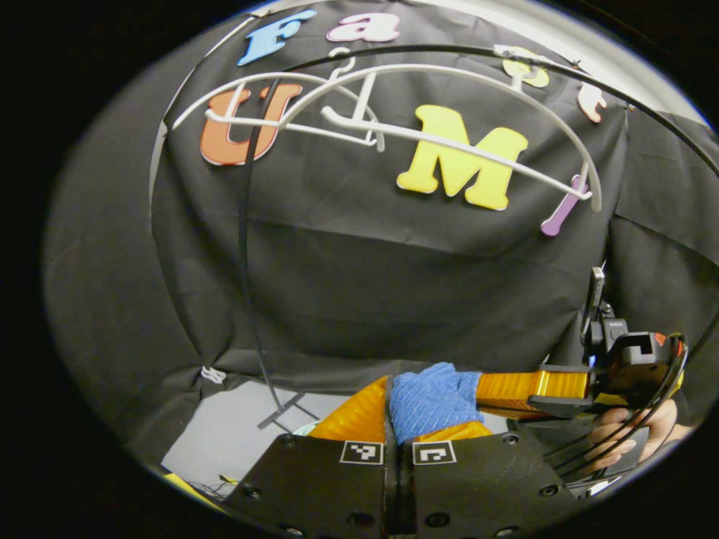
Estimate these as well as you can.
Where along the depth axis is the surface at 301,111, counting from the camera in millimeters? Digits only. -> 512
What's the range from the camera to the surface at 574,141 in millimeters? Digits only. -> 140
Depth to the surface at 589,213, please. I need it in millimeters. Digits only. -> 517
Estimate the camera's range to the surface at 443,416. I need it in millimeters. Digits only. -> 81
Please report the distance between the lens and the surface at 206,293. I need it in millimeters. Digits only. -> 770
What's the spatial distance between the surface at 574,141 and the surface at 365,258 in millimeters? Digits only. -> 594
